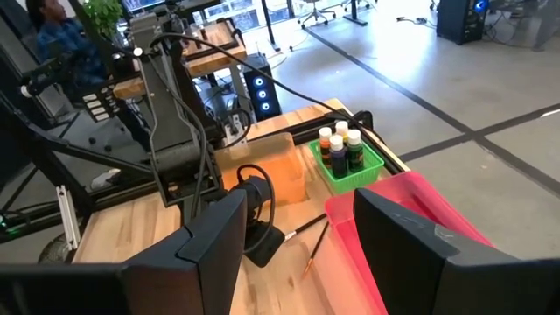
<question>How far back from the lens is the silver ferrule seen at (293,234)? Use metres.</question>
<answer>About 0.55 metres</answer>
<question>How far back from the lens is pixel (255,79)? Use metres.</question>
<answer>About 2.44 metres</answer>
<question>How far back from the lens is pixel (448,117)? Use metres.</question>
<answer>About 2.12 metres</answer>
<question>How far back from the lens is pixel (542,29)? Use metres.</question>
<answer>About 2.60 metres</answer>
